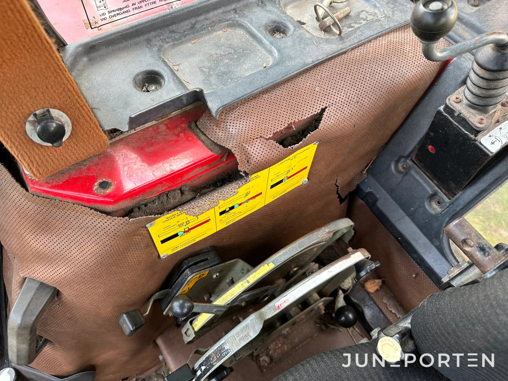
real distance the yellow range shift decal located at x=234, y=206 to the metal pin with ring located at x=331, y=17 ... 0.323 m
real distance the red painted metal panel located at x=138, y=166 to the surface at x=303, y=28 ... 0.339 m
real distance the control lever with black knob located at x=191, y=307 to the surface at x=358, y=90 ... 0.414 m
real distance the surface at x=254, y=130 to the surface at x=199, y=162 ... 0.090 m
